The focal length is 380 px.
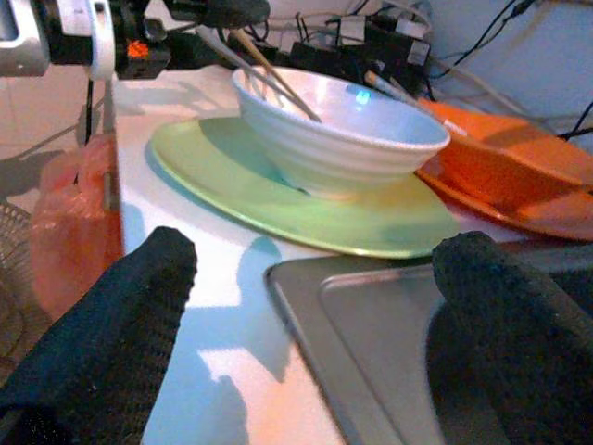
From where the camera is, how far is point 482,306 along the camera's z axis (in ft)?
0.265

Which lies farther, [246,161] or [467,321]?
[246,161]

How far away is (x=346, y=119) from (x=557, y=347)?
284 mm

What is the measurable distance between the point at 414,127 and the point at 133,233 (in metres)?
0.221

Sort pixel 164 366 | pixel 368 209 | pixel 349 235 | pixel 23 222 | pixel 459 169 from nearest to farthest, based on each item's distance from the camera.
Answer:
pixel 164 366, pixel 349 235, pixel 368 209, pixel 459 169, pixel 23 222

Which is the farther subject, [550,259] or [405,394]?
[550,259]

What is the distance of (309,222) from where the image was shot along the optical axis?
24.9 centimetres

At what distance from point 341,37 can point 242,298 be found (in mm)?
605

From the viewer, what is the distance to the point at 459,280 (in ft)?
0.295

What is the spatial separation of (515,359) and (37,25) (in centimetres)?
27.0

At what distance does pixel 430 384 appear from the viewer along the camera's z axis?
6.82 inches

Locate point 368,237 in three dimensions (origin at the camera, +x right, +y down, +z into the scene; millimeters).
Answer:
(48, 13, 250)

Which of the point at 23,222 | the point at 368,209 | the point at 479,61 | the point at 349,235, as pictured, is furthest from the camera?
the point at 23,222

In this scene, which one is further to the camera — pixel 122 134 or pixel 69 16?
pixel 122 134

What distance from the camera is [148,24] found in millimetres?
236

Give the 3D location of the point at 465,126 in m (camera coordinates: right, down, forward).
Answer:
(0.196, -0.107, 0.427)

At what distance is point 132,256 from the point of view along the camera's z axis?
81 millimetres

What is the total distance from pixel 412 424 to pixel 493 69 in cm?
58.8

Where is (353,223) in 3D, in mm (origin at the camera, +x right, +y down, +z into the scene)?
(40, 4, 262)

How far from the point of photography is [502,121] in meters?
0.433

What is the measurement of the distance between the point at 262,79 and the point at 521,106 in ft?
1.413

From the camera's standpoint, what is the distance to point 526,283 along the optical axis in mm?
72

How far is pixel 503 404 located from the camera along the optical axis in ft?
0.244
